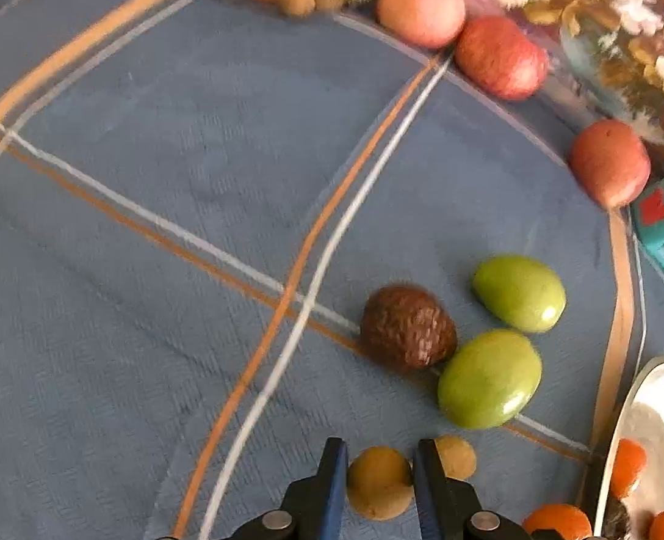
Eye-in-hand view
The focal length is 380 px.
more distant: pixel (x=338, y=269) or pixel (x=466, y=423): pixel (x=338, y=269)
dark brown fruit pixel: (x=407, y=327)
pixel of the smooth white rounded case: no smooth white rounded case in this image
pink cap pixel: not in the image
